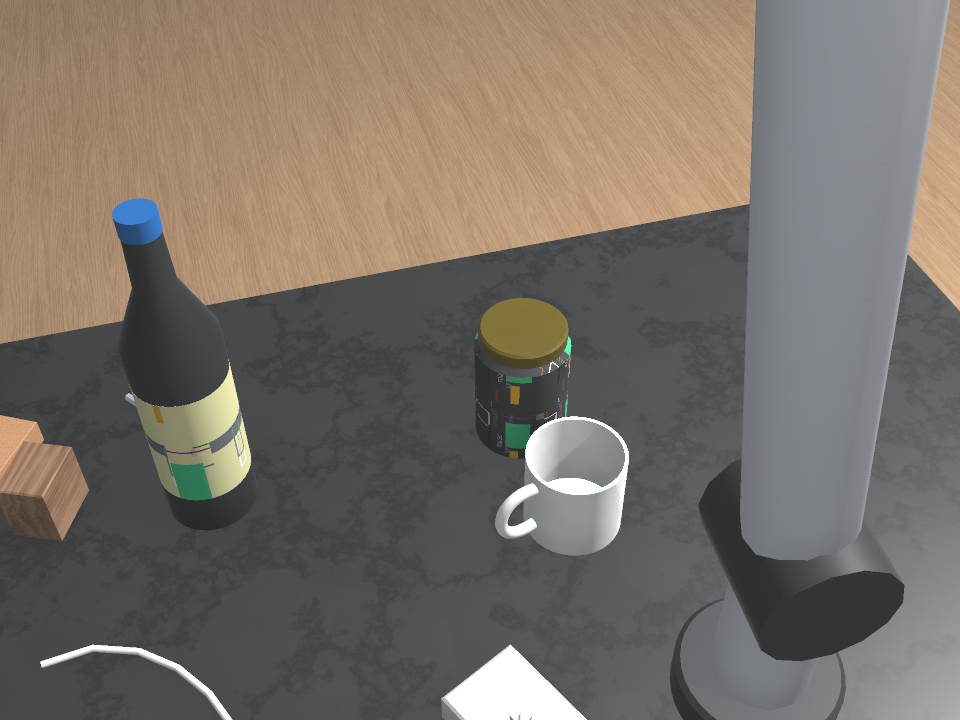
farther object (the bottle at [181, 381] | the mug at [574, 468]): mug
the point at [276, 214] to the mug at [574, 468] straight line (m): 1.739
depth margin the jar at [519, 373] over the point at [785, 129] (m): 0.456
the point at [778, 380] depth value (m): 0.543
